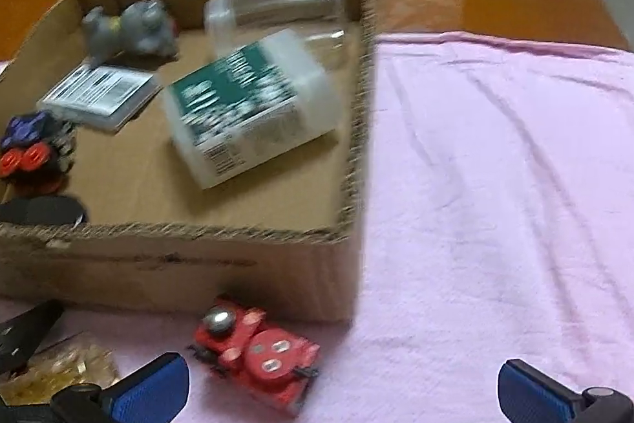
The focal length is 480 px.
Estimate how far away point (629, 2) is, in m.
1.777
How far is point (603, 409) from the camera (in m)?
0.080
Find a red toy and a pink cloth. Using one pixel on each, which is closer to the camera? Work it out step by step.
Red toy: pixel (269, 361), depth ≈ 17.8 cm
Pink cloth: pixel (549, 218), depth ≈ 25.7 cm
Comparison: 17.8 < 25.7
Closer to the camera: red toy
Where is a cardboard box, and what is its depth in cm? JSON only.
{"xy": [273, 238], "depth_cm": 16.6}
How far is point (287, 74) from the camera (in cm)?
23.2
